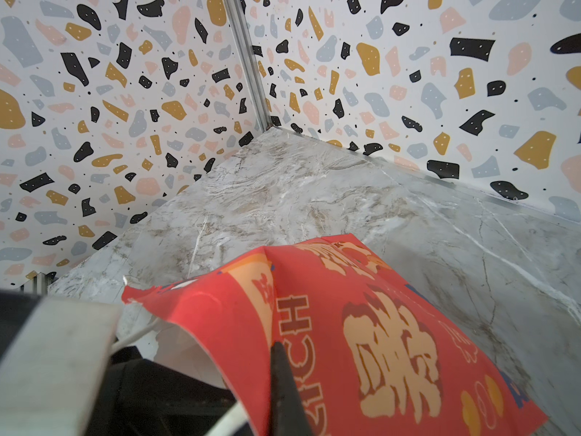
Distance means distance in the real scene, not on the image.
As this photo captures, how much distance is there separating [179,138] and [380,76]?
1.684ft

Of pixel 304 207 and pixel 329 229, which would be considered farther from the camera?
pixel 304 207

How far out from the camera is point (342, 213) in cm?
48.1

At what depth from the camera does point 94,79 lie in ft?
1.59

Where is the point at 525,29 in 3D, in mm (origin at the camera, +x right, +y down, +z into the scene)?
(286, -217, 328)

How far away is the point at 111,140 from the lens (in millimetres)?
549

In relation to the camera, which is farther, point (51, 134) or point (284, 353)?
point (51, 134)

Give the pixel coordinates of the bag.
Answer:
[389,324]

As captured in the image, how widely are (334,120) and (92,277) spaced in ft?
2.16

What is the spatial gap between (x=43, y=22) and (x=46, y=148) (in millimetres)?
220

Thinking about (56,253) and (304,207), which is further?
(56,253)

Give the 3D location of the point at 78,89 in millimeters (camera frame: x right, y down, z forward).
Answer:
(-449, -255, 475)

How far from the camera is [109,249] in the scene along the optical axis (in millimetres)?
550

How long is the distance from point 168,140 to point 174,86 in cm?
12.8

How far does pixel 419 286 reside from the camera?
1.193 feet

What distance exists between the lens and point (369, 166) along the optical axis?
555mm

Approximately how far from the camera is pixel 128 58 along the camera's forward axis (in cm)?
51.2

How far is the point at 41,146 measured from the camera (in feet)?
1.53
